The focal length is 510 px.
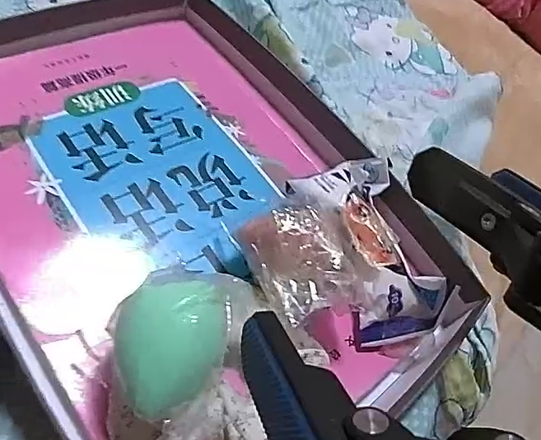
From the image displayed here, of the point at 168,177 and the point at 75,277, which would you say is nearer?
the point at 75,277

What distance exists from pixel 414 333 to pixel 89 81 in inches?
9.64

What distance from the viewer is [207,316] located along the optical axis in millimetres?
177

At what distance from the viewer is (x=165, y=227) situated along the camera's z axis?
0.255m

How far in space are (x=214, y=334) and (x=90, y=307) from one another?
7.2 centimetres

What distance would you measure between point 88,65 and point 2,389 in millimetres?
210

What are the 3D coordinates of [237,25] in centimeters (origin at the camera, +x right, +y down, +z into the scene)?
(-1.8, -13.6, 33.9)

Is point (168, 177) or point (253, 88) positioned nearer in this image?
point (168, 177)

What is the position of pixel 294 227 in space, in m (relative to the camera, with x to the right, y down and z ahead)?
(0.011, 0.004, 0.236)

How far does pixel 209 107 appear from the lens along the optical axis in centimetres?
32.0

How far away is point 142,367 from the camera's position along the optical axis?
164mm

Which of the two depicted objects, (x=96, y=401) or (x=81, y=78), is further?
(x=81, y=78)

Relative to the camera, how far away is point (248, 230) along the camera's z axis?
0.782ft

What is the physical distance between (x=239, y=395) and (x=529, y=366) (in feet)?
0.798

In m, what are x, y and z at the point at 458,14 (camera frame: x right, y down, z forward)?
(0.255, -0.248, 0.581)

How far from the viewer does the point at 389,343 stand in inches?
10.26

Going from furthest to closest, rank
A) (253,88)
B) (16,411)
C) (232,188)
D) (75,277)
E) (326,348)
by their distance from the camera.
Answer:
(253,88)
(232,188)
(326,348)
(75,277)
(16,411)

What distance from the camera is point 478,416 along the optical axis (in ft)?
0.940

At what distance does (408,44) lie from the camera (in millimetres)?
467

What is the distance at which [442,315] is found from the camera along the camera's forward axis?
26.9cm

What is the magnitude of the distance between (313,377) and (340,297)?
128 mm

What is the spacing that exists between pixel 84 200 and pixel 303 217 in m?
0.111

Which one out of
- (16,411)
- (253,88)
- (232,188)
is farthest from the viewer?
(253,88)
